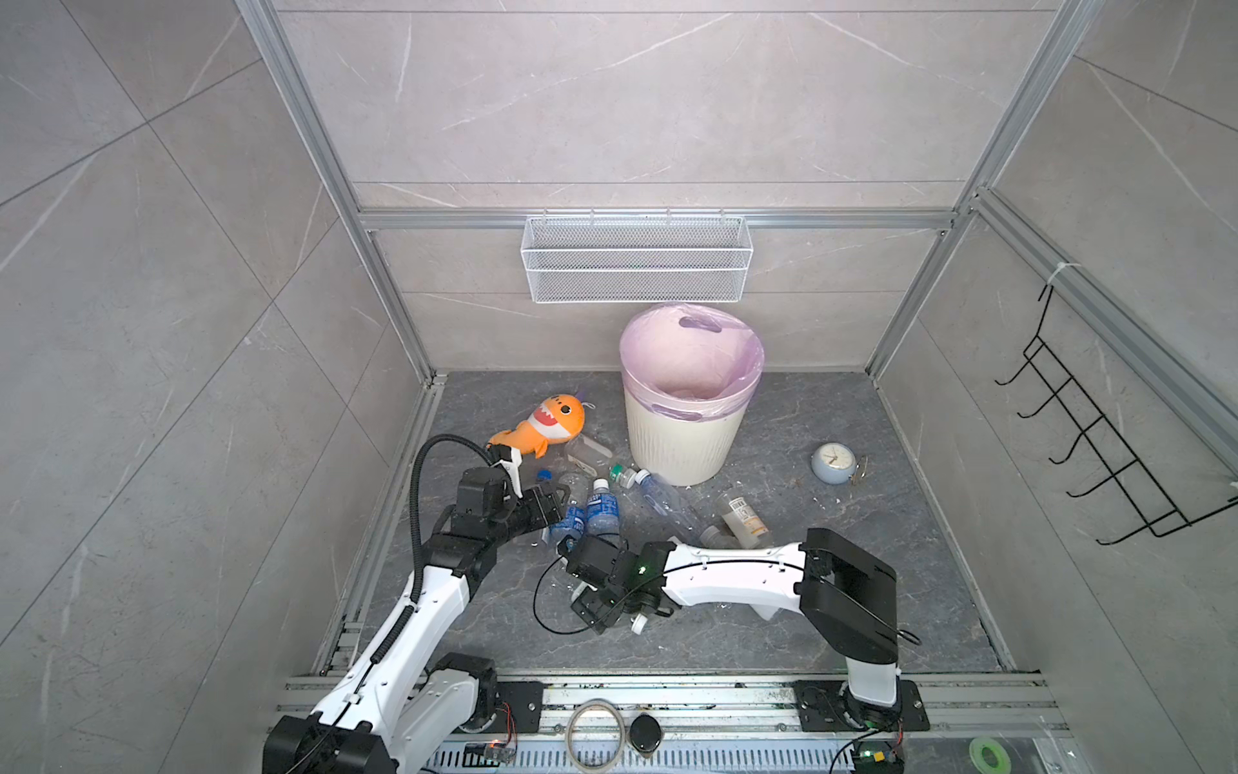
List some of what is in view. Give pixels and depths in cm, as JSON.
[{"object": "Pocari Sweat bottle", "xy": [572, 524], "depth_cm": 89.2}, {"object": "orange shark plush toy", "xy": [557, 418], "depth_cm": 101.7}, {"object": "cream ribbed trash bin", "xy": [665, 449], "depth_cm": 90.4}, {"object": "pink plastic bin liner", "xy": [694, 362], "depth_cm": 101.7}, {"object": "long clear blue-tint bottle", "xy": [661, 494], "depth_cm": 94.5}]
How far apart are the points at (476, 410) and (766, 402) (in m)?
0.719
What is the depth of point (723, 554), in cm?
56.0
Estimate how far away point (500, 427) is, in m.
1.111
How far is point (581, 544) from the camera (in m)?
0.670
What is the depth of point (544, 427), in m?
1.015
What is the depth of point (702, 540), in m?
0.902
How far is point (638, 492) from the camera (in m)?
1.001
